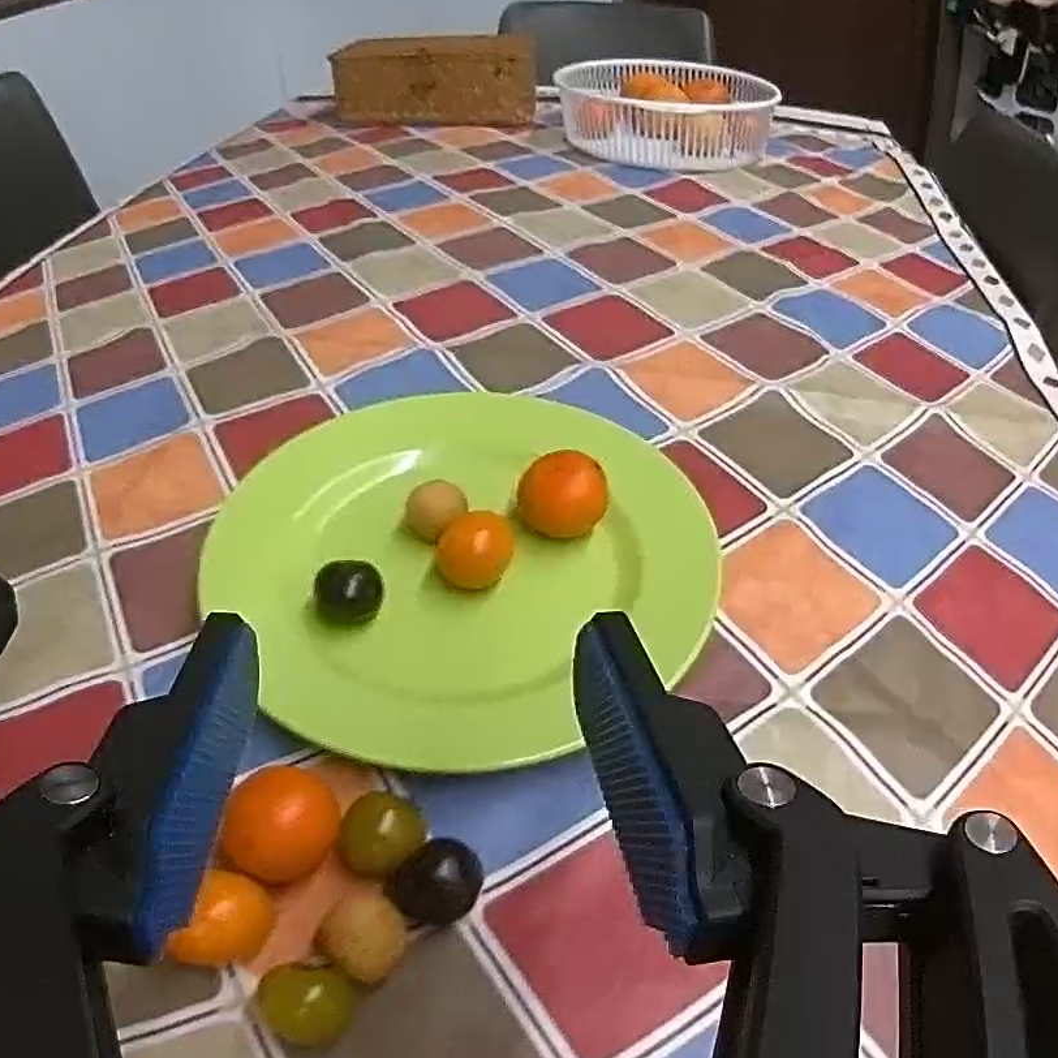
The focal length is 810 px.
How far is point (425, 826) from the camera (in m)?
0.23
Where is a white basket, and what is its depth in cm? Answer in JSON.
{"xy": [669, 111], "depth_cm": 75.9}
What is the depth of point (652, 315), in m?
0.52
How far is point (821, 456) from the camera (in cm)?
38.8
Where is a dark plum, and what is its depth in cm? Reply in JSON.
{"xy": [349, 593], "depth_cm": 30.9}
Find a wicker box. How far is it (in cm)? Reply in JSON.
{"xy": [434, 78], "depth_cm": 92.9}
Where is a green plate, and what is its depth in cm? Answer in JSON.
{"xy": [536, 691], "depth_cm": 27.9}
